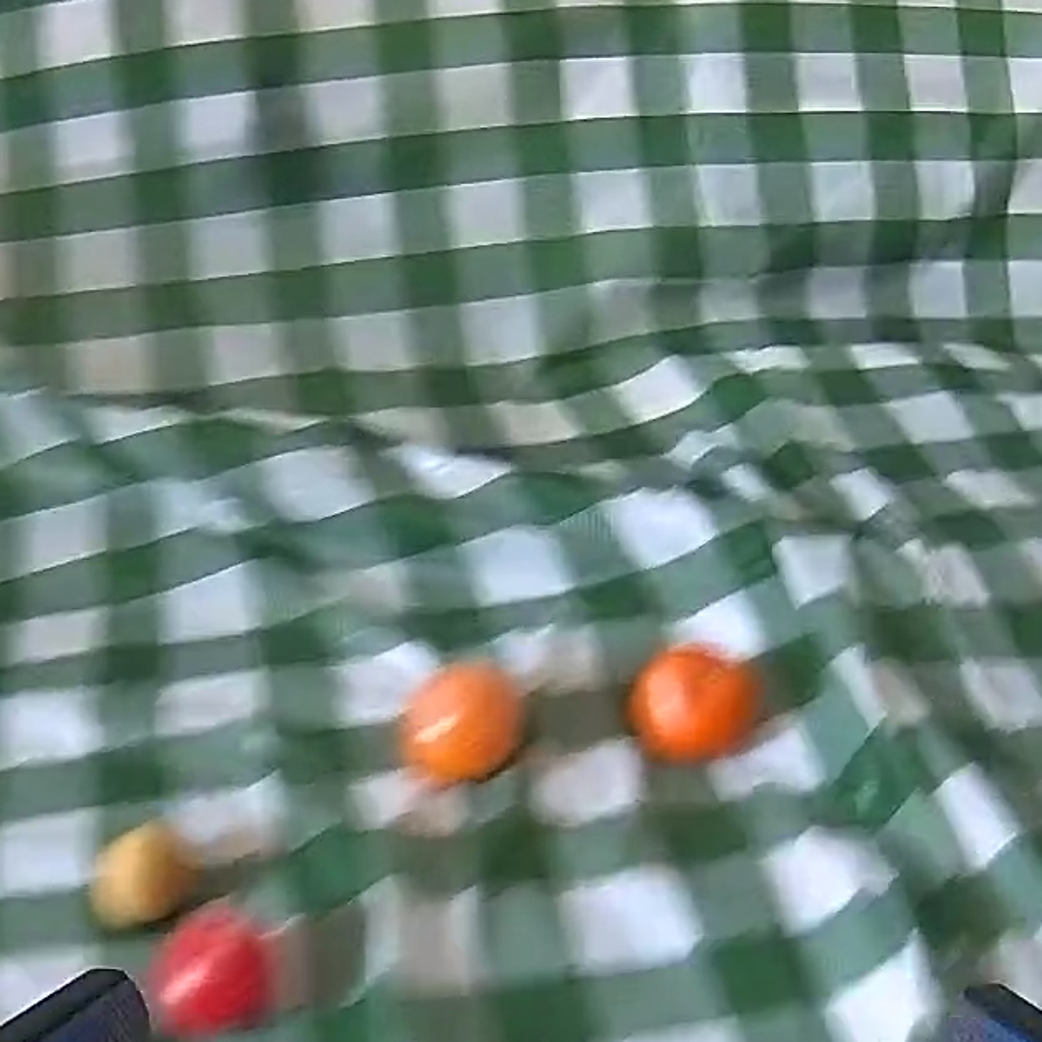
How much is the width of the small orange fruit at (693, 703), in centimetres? Around 4.2 cm across.
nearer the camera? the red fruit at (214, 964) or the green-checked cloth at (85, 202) The red fruit is nearer.
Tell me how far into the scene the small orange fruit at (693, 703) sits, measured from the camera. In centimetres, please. That's 39.2 cm.
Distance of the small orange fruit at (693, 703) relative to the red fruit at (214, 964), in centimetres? Close to 17.1 cm.
